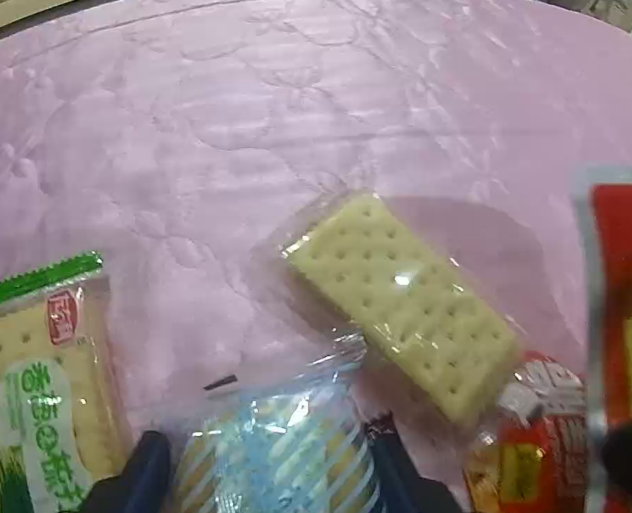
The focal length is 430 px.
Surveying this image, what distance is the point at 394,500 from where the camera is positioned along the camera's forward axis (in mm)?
82

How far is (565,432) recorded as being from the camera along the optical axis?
3.98 inches

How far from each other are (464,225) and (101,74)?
0.168 m

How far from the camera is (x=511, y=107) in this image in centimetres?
19.1

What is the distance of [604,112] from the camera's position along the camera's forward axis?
215 millimetres

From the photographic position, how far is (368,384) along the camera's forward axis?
108 millimetres

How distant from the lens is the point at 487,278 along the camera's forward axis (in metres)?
0.133

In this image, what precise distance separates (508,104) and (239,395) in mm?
185

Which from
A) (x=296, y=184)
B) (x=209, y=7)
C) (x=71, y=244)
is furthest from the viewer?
(x=209, y=7)

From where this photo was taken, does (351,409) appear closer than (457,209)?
Yes

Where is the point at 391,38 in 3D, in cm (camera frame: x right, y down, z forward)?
(4.3, -11.9, 20.9)

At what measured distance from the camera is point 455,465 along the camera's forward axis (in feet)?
0.331

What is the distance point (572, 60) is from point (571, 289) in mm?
212

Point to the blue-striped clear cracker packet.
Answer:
(282,509)

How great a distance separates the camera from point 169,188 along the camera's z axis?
0.136 metres

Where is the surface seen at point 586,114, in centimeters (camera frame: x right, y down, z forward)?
(15.9, -8.9, 20.7)

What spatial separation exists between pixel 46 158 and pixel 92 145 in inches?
0.77
